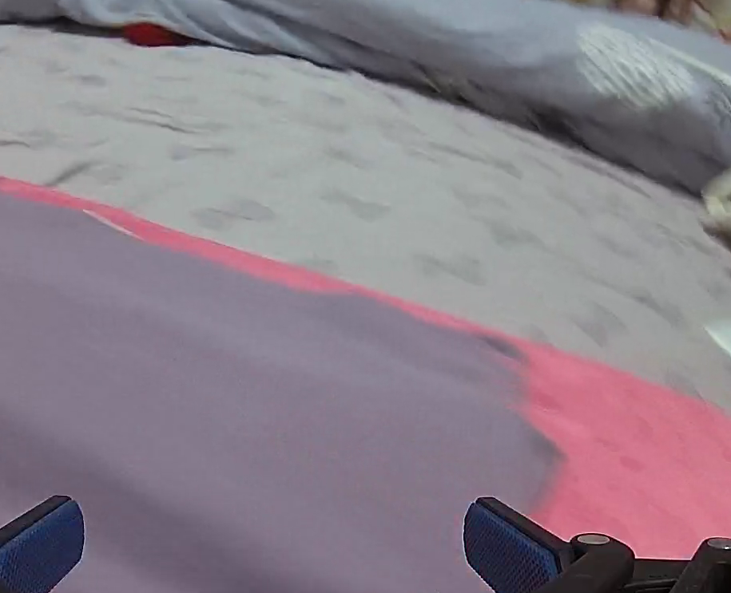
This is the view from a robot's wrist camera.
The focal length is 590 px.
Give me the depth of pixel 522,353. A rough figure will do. That's 36 centimeters.
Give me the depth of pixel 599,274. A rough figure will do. That's 50 centimeters.
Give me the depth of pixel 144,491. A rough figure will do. That's 19 centimeters.
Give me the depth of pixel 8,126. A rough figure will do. That's 47 centimeters.
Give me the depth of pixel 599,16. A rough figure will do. That's 88 centimeters.
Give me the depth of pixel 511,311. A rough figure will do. That's 41 centimeters.
